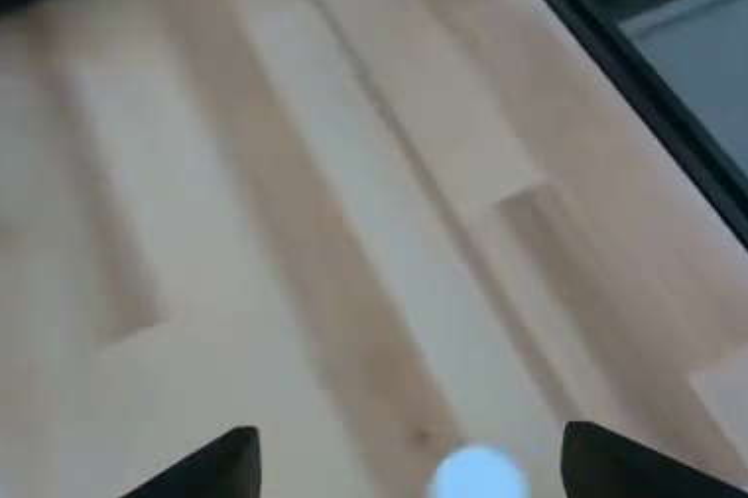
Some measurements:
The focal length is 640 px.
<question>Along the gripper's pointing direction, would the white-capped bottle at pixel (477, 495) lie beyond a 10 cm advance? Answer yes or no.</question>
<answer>No</answer>
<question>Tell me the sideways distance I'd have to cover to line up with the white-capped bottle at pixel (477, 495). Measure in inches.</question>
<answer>1.0 in to the right</answer>
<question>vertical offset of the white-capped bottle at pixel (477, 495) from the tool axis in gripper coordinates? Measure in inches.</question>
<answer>1.8 in down</answer>
